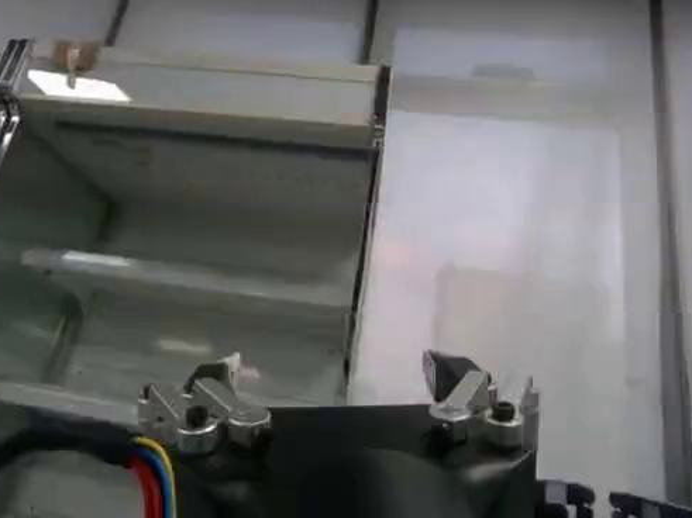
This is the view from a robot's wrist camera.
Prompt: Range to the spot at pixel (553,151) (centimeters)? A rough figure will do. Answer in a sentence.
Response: Along the camera's viewing axis, the spot at pixel (553,151) is 192 cm out.

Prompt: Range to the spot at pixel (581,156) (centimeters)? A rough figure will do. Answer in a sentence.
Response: Along the camera's viewing axis, the spot at pixel (581,156) is 191 cm out.

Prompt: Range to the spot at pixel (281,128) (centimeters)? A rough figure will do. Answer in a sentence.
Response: Along the camera's viewing axis, the spot at pixel (281,128) is 114 cm out.

